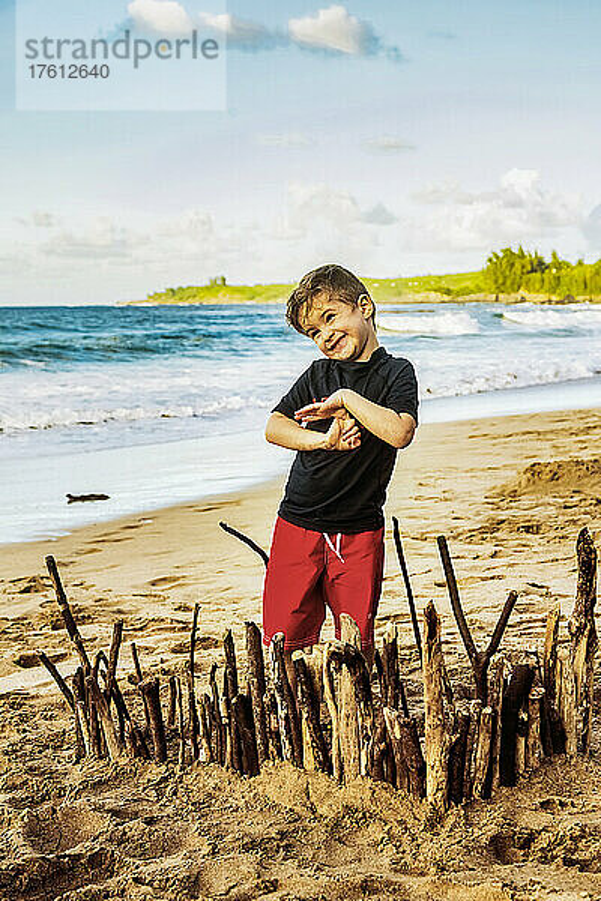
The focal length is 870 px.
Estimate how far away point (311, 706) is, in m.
2.051
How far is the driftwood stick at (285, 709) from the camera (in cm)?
206.2
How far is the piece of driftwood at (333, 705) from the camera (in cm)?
198.4
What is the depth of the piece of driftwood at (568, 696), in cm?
210.2
